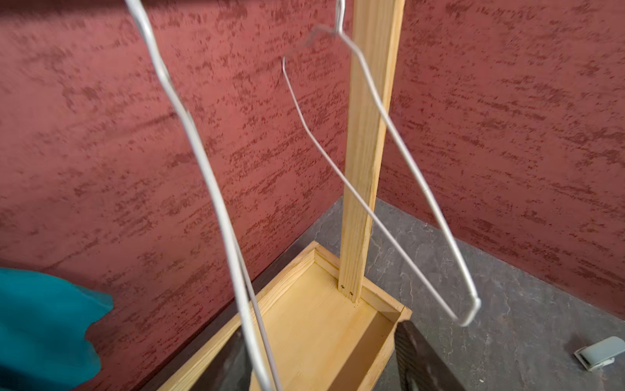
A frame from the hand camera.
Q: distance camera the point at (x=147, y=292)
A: 0.384 metres.
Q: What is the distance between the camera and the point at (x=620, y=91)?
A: 0.370 metres.
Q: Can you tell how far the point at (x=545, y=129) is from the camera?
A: 0.453 metres.
